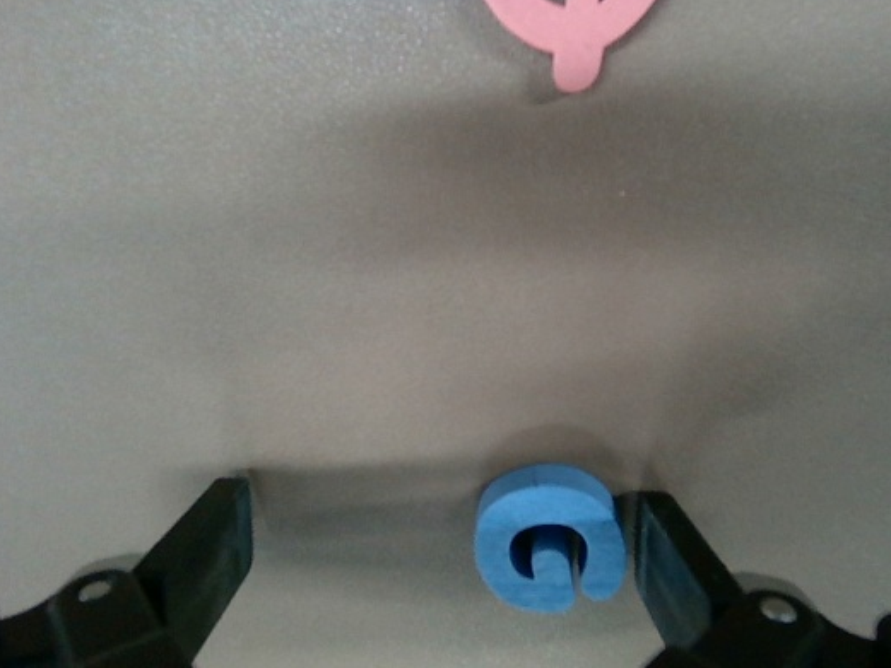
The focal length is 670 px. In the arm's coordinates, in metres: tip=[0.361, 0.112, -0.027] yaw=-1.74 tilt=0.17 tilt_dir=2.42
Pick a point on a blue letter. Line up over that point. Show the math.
Blue letter: pixel (551, 539)
Going straight down, the gripper lands at: (446, 515)
Error right in the image ≈ 0.026 m
Error up in the image ≈ 0.009 m (measured parallel to the ground, though from here the point appears below the landing spot)
Image right, in the arm's axes = (cos(yaw), sin(yaw)) = (cos(-1.74), sin(-1.74)) = (-0.168, -0.986)
Image up, in the arm's axes = (-sin(yaw), cos(yaw)) = (0.986, -0.168)
Move = error right * image right + error up * image up = 0.026 * (-0.168, -0.986) + 0.009 * (0.986, -0.168) = (0.005, -0.027) m
New position = tip + move = (0.361, 0.112) + (0.005, -0.027) = (0.366, 0.085) m
Length of the move = sqrt(0.005^2 + (-0.027)^2) = 0.027 m
Lined up to begin with (within 0.02 m)? 0.027 >= 0.02, so no
